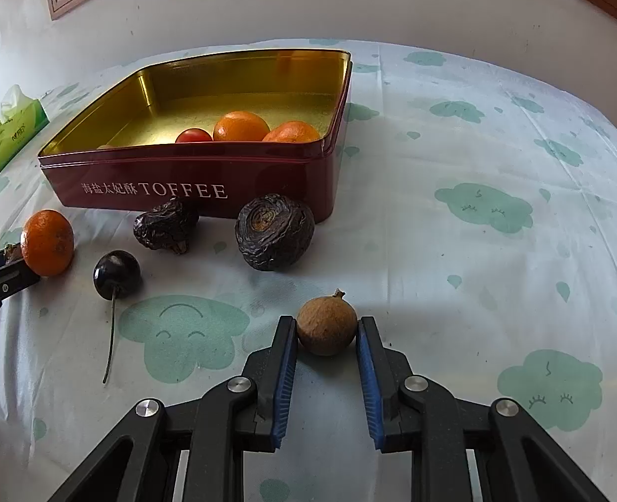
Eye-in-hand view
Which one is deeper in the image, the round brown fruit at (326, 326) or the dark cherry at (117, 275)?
The dark cherry

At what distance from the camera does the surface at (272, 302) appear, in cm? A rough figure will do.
About 14 centimetres

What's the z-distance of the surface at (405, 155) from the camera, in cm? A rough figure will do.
About 21 centimetres

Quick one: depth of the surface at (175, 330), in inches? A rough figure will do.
About 5 inches

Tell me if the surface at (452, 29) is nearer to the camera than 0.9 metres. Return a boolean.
True

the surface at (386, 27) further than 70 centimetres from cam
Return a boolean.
False

